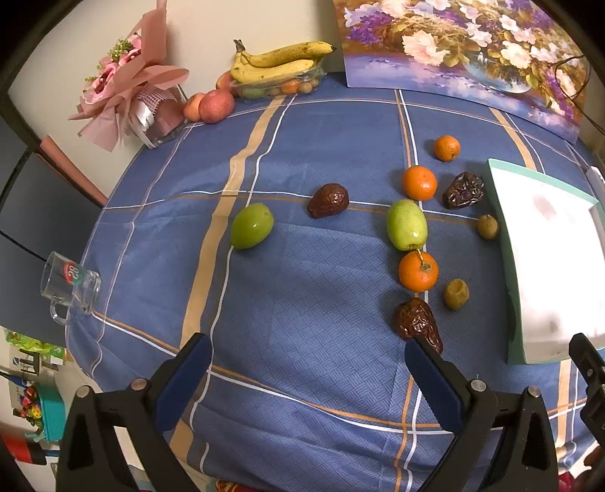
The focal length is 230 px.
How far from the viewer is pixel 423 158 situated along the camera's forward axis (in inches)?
9.48

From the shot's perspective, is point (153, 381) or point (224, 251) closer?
point (153, 381)

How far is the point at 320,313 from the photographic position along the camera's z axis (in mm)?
201

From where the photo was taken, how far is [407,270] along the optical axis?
0.176 meters

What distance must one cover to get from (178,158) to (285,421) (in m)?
0.448

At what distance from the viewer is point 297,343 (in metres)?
0.196

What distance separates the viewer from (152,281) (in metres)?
0.259

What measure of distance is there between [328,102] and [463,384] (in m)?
0.414

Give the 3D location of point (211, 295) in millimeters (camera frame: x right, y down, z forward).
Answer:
(-100, 31, 232)

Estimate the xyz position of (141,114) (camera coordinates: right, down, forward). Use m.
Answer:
(-0.312, -0.288, 0.285)

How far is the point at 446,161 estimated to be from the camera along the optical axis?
0.762 feet

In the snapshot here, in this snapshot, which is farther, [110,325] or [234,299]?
[110,325]

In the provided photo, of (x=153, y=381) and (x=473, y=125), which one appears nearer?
(x=153, y=381)

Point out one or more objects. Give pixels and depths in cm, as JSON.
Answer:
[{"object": "blue checked tablecloth", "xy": [303, 322], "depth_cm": 20.2}]

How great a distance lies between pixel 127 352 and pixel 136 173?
1.299ft

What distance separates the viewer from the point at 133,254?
290 millimetres

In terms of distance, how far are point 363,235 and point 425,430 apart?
19.1cm

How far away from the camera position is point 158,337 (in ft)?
0.743
